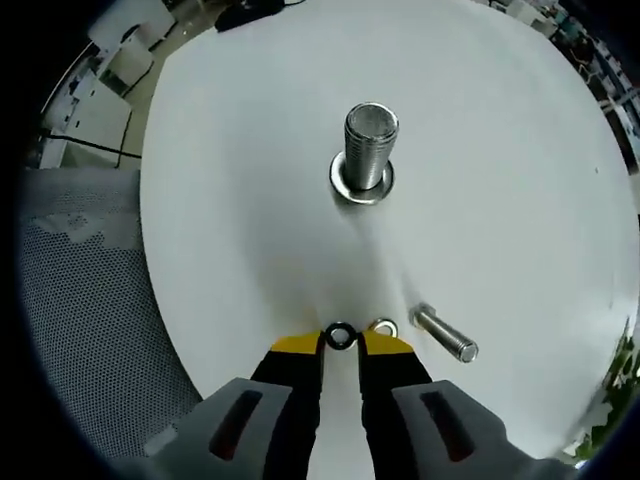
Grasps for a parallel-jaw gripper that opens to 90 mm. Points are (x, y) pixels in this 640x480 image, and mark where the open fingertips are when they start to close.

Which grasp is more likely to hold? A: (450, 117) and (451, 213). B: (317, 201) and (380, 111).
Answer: B

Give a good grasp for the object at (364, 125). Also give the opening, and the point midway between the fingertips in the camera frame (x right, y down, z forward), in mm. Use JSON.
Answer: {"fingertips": [[319, 161], [409, 174]], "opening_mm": 42, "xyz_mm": [14, -34, 93]}

